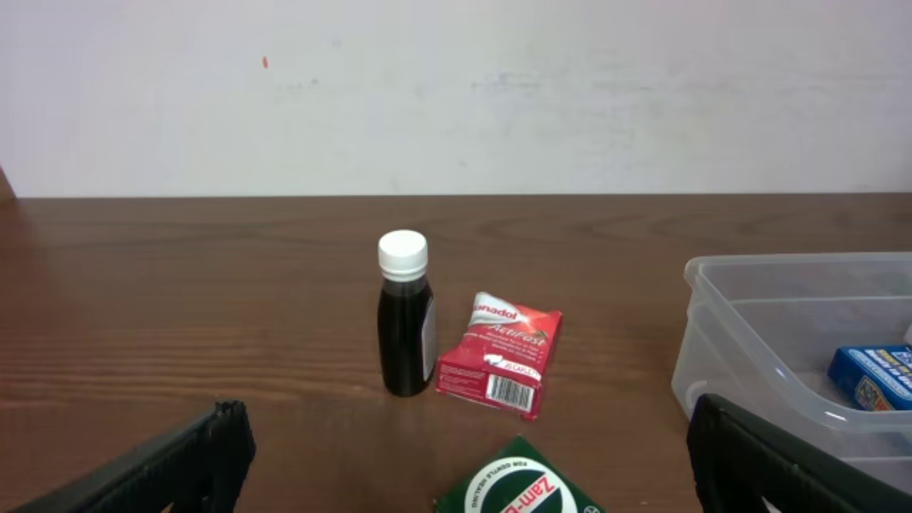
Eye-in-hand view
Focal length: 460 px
- If the image were rotated by two quarter turns, would the container at (x=784, y=307) sit on the left or right?
- Left.
- To slide the blue box at (x=869, y=372) to the nearest side edge of the photo, which way should it move, left or right?
- Right.
